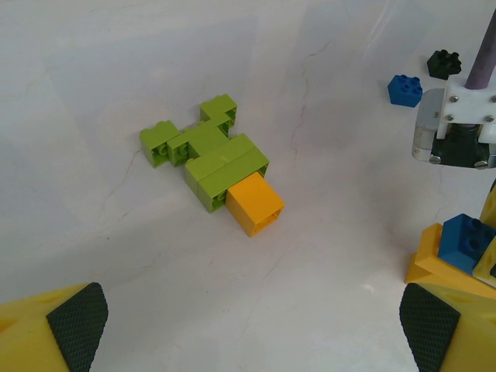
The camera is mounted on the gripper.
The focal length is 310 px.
[request] Looking at a transparency of this image from its reverse side, is the black brick located at [443, 63] to the right or left?
[reply] left
[request] Dragging the black brick located at [443, 63] to the left in the image: away from the centre or toward the centre?
[reply] toward the centre
